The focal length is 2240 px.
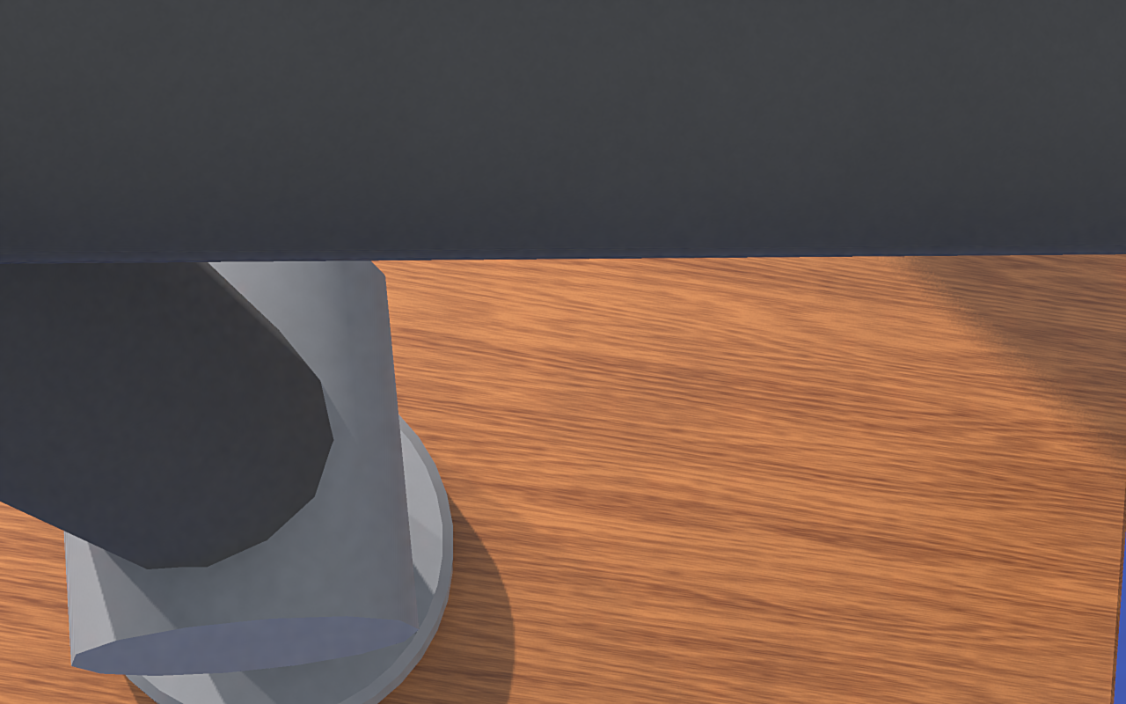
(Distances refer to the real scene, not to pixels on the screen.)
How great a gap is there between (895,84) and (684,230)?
1.76 inches

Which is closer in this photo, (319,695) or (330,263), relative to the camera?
(330,263)

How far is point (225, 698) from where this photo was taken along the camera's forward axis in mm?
829

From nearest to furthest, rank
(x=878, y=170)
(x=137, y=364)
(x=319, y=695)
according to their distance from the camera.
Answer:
(x=878, y=170), (x=137, y=364), (x=319, y=695)

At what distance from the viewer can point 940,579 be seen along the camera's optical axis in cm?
88.9

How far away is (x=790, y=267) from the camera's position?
3.020 feet

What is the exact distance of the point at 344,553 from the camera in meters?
0.668

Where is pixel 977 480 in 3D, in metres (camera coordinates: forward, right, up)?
(0.901, 0.166, -0.052)

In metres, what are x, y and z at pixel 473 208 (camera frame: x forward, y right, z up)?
(0.379, -0.015, 0.024)

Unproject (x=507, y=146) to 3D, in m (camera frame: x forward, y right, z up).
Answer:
(0.371, -0.009, 0.034)

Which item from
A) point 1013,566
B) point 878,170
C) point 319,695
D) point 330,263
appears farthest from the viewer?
point 1013,566

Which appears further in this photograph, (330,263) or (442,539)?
(442,539)

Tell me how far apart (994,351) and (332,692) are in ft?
0.992

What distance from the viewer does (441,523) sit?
0.850 meters

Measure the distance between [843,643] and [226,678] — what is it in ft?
0.787

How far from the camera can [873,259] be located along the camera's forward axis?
3.029 ft

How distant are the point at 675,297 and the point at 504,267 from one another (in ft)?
0.232

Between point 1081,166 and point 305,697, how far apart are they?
1.604 ft

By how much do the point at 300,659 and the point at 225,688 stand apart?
0.329ft

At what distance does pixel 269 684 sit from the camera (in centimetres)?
83.1

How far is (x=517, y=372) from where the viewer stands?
35.55 inches

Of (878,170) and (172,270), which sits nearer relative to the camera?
(878,170)

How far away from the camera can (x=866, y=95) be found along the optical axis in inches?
15.20
